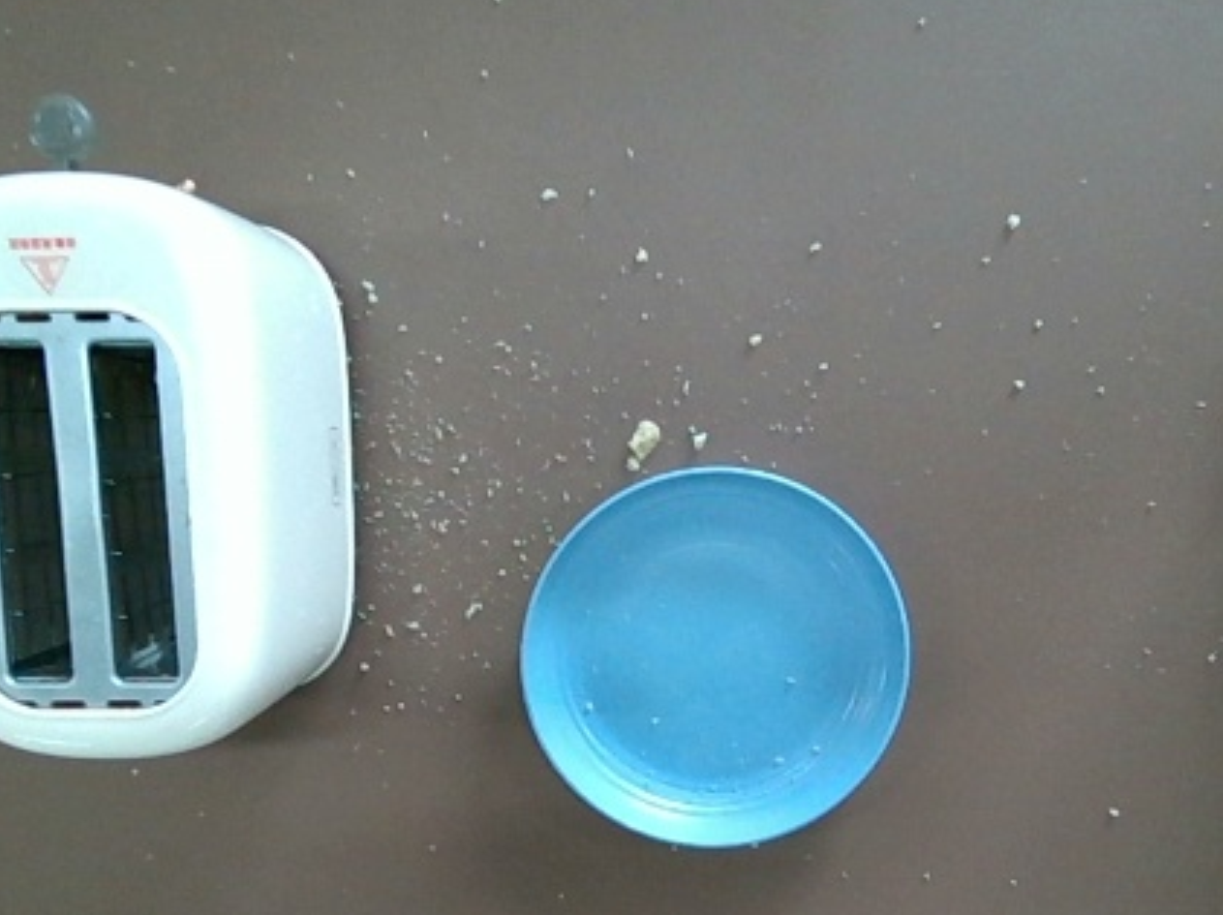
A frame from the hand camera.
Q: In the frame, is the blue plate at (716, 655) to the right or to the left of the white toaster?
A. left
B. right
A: B.
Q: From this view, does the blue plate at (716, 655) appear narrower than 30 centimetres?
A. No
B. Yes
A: B.
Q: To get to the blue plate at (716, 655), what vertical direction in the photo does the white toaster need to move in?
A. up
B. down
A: B.
